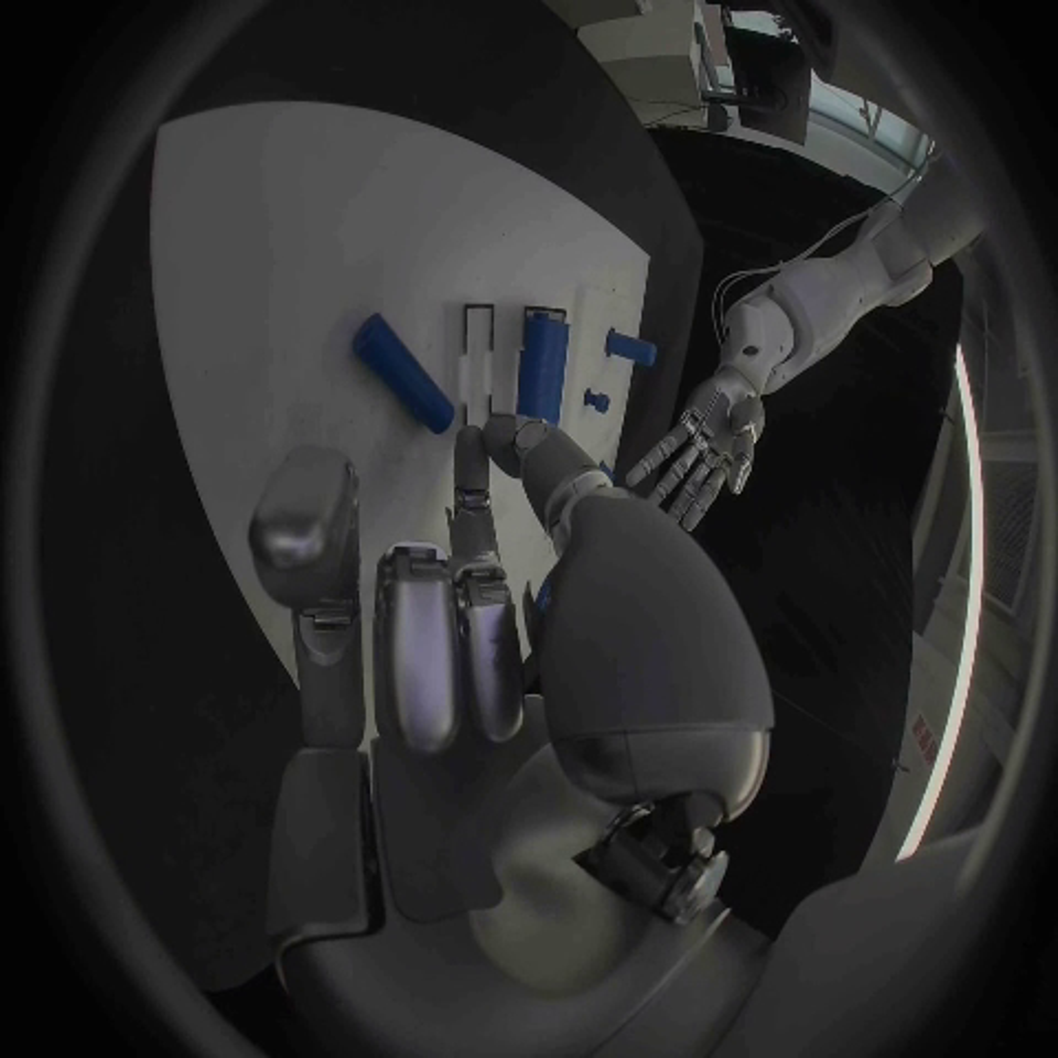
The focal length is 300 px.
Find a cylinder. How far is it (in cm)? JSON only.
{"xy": [404, 371], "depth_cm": 10.6}
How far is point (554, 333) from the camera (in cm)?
14.6
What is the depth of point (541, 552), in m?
0.292
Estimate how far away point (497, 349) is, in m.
0.143
